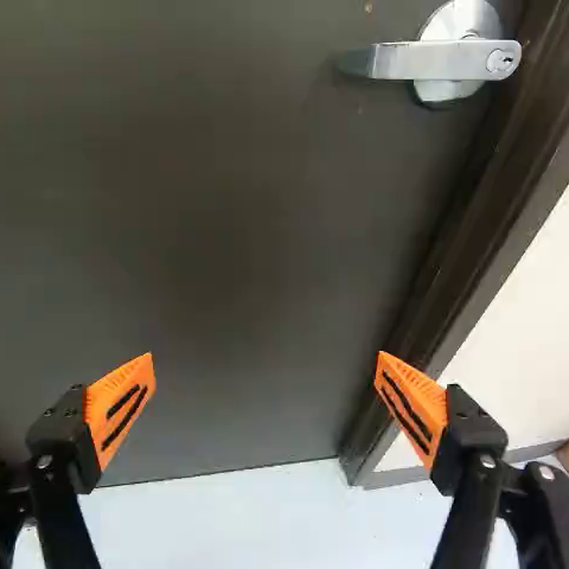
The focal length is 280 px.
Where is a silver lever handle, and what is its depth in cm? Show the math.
Pixel: (461, 59)
Edges: (338, 59), (519, 59)
Apparent size = 519 - 338 = 181 px
Actual size ≈ 14.6 cm
Distance from the camera = focal length × actual size / apparent size = 280 × 14.6 / 181 = 22.6 cm
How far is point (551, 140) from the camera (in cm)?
25.4
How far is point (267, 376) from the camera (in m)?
0.575
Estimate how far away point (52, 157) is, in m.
0.289
